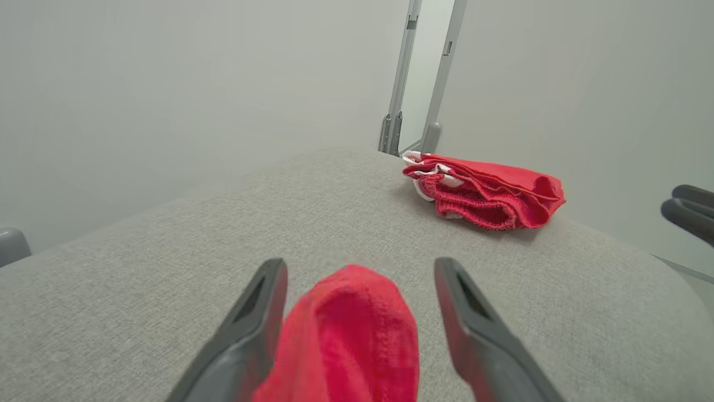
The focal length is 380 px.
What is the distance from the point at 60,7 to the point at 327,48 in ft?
1.656

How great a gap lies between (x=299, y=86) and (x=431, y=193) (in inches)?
21.94

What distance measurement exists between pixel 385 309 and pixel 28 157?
54.9cm

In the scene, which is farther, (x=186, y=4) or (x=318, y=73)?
(x=318, y=73)

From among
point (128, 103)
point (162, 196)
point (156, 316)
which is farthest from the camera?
point (162, 196)

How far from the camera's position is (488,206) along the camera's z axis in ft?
1.135

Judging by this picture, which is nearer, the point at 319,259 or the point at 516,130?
the point at 319,259

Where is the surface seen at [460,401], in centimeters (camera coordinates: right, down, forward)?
(5.7, 11.0, 19.3)

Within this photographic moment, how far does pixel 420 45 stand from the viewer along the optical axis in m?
1.148

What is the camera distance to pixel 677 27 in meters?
0.762

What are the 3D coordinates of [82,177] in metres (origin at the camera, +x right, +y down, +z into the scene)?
(-0.388, -0.033, 0.538)

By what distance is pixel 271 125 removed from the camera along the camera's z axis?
80.8 cm

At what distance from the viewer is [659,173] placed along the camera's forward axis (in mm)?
836

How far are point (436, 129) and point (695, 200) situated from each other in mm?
916

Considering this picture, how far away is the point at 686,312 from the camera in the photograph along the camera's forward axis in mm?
314

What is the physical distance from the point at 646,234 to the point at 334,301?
3.378ft

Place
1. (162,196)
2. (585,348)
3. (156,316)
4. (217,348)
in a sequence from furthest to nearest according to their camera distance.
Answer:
1. (162,196)
2. (585,348)
3. (156,316)
4. (217,348)

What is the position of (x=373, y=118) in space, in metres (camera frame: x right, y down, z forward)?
(0.049, -0.238, 1.134)

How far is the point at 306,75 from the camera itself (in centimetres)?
83.9

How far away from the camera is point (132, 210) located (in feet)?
2.029

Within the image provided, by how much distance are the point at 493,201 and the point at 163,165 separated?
0.537m

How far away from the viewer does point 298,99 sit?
0.845 meters
